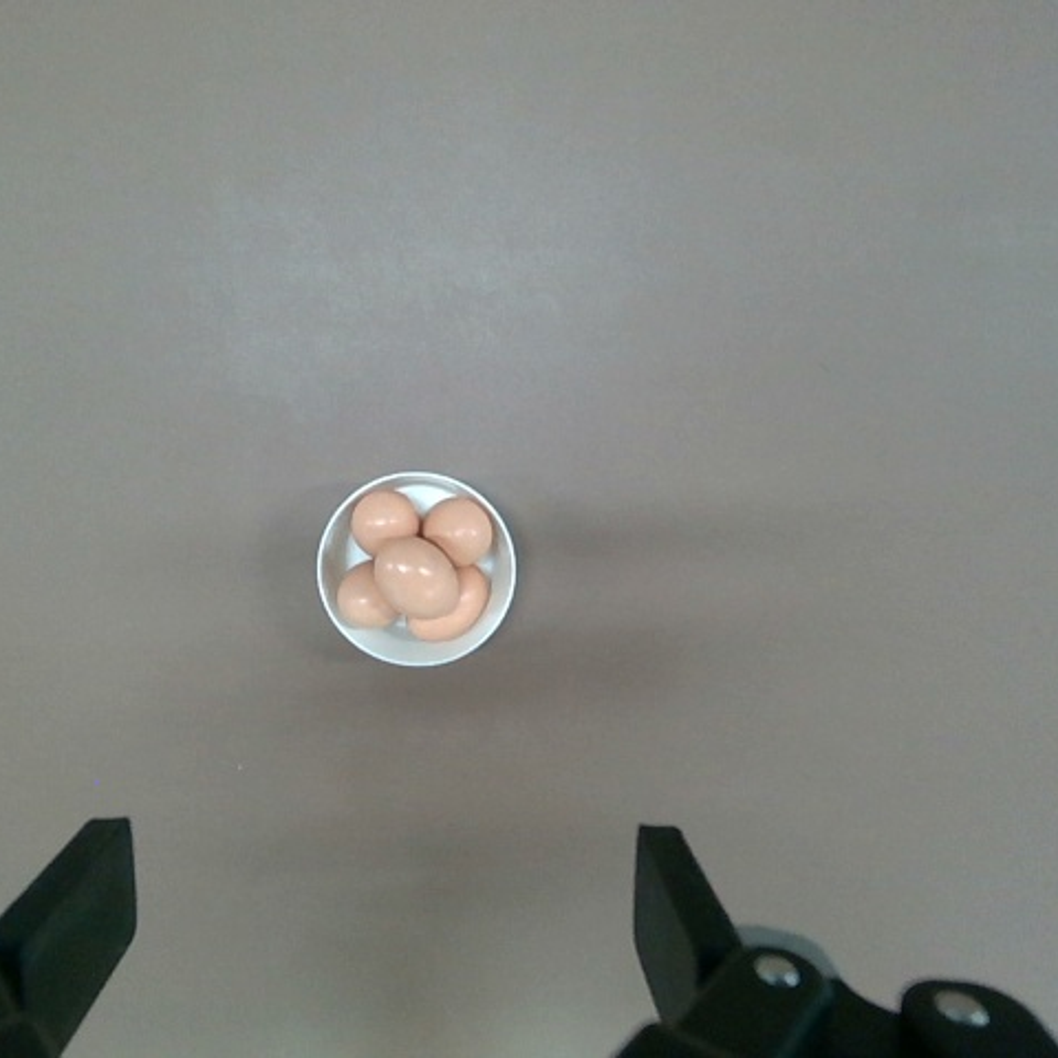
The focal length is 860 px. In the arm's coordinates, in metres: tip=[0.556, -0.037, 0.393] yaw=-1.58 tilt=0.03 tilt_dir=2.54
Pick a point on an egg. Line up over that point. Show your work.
Egg: pixel (415, 578)
Spot straight below the gripper: (433, 555)
Offset right in the picture ≈ -0.011 m
Offset up in the picture ≈ -0.013 m
Picture right, in the arm's axes = (cos(yaw), sin(yaw)) = (cos(-1.58), sin(-1.58)) = (-0.009, -1.000)
Picture up, in the arm's axes = (-sin(yaw), cos(yaw)) = (1.000, -0.009)
Move = offset right × picture right + offset up × picture up = -0.011 × (-0.009, -1.000) + (-0.013) × (1.000, -0.009) = (-0.013, 0.011) m
Target = tip + move = (0.556, -0.037) + (-0.013, 0.011) = (0.543, -0.026) m
Distance to move = √((-0.013)² + 0.011²) = 0.017 m
Lined up already (within 0.02 m)? 0.017 < 0.02, so yes
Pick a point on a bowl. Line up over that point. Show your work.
Bowl: pixel (391, 644)
Spot straight below the gripper: (433, 555)
Offset right in the picture ≈ -0.027 m
Offset up in the picture ≈ -0.060 m
Picture right, in the arm's axes = (cos(yaw), sin(yaw)) = (cos(-1.58), sin(-1.58)) = (-0.009, -1.000)
Picture up, in the arm's axes = (-sin(yaw), cos(yaw)) = (1.000, -0.009)
Move = offset right × picture right + offset up × picture up = -0.027 × (-0.009, -1.000) + (-0.060) × (1.000, -0.009) = (-0.060, 0.028) m
Target = tip + move = (0.556, -0.037) + (-0.060, 0.028) = (0.496, -0.009) m
Distance to move = √((-0.060)² + 0.028²) = 0.066 m
Lined up already (within 0.02 m)? 0.066 ≥ 0.02, so no
